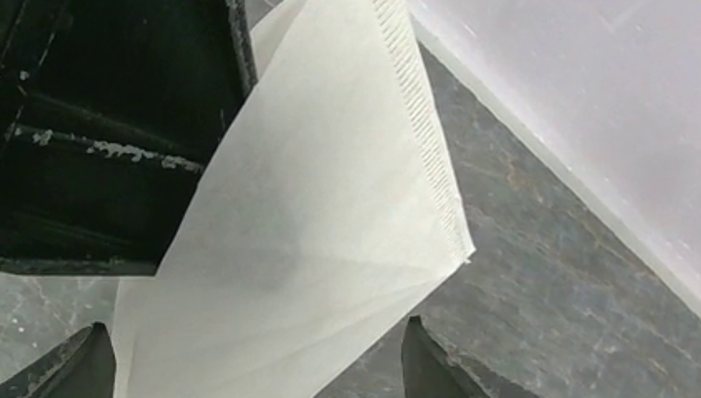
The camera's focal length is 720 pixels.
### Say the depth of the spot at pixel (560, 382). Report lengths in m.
0.540 m

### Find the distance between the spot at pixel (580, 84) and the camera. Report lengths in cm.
60.1 cm

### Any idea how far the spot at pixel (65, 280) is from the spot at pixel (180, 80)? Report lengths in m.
0.385 m

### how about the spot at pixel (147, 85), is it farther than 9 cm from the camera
yep

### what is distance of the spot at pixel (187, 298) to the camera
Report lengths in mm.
147 mm

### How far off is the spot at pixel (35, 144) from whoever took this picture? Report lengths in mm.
107 mm

